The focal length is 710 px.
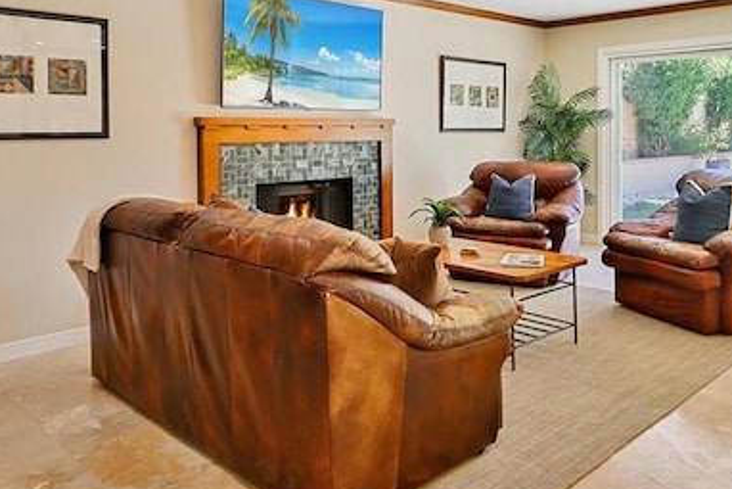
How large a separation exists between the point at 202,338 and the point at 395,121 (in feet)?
12.1

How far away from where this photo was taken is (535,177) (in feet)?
20.2

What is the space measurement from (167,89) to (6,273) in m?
1.45

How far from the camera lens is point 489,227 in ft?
18.4

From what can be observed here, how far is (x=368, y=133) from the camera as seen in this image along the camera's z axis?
224 inches

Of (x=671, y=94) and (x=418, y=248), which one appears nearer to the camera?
(x=418, y=248)

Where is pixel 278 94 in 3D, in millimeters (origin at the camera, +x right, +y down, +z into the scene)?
(-616, -1075, 5106)

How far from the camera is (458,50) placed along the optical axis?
648cm

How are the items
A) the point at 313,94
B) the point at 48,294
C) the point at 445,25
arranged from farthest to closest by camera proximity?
the point at 445,25 → the point at 313,94 → the point at 48,294

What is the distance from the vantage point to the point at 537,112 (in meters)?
7.28

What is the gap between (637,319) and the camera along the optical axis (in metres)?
4.43

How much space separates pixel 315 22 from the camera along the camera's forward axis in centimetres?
520

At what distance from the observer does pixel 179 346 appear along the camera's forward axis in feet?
9.36

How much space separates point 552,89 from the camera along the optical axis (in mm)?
7147

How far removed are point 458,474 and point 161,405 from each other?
1294mm

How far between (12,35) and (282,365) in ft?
9.02

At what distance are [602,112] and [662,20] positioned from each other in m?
1.02

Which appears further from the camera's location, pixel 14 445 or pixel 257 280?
pixel 14 445

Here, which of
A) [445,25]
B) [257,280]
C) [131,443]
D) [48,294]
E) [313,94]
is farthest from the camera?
[445,25]

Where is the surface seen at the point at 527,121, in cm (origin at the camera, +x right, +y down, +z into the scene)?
(170, -128, 723)

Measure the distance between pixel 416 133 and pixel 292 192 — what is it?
1451mm

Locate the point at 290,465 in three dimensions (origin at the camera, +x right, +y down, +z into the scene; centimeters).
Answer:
(-24, 71, 234)

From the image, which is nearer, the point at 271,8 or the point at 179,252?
the point at 179,252
